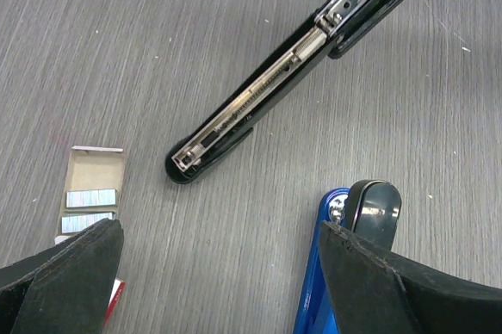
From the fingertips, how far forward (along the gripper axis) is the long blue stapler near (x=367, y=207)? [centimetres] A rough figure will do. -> 4
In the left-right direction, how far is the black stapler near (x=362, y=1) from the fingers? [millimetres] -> right by 88
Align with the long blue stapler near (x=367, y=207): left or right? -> right
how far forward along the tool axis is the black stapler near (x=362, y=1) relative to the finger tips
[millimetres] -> 137
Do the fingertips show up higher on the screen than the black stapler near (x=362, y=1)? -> no
